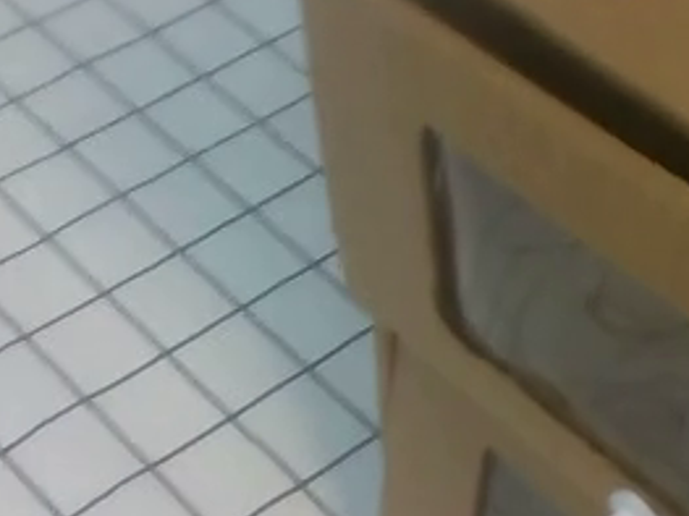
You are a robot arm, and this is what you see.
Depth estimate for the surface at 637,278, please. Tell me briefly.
The distance between the lens and the surface at 637,278 is 361 mm.
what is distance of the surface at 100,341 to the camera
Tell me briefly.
The z-distance from the camera to the surface at 100,341 is 696 mm.
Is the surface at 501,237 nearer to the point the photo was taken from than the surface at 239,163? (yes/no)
Yes.
